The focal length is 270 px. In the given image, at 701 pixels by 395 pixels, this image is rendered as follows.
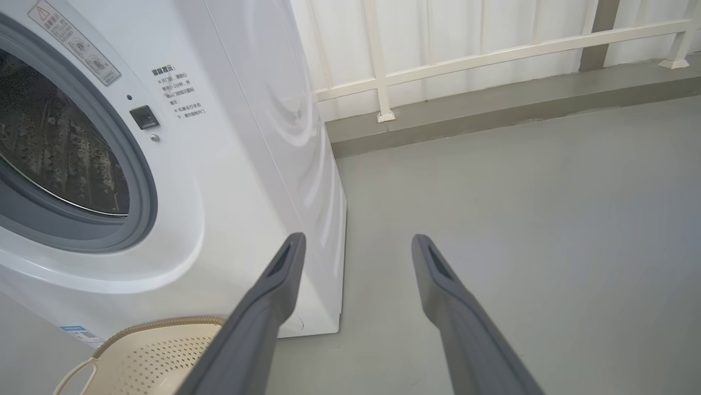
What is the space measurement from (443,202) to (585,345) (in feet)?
1.355

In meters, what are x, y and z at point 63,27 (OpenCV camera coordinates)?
(-0.251, -0.151, 0.220)

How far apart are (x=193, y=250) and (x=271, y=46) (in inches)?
11.88

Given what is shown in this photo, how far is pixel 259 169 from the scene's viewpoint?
0.981ft

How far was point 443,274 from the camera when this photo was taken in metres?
0.089

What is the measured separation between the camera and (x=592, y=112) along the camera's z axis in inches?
35.47

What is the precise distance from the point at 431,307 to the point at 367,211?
0.697 m

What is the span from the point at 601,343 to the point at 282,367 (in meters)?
0.521

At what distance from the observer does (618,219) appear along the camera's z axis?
0.552 meters

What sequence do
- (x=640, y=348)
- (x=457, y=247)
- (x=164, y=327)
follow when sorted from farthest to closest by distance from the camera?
(x=457, y=247), (x=164, y=327), (x=640, y=348)

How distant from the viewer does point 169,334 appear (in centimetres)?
47.7

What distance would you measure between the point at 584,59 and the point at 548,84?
14.7 centimetres

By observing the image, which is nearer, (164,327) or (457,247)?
(164,327)

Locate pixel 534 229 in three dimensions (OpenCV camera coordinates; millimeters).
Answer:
(408, 68, 593)

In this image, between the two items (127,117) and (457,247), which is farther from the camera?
(457,247)

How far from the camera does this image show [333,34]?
37.15 inches

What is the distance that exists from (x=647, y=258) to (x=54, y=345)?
1.359 meters

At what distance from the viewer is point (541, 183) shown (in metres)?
0.699

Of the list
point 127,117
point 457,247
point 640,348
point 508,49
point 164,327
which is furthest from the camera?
point 508,49

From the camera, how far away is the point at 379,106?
1107 mm

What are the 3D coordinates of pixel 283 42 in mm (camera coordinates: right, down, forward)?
(-104, -248, 425)

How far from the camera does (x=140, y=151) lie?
0.297m

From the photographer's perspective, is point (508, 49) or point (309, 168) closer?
point (309, 168)
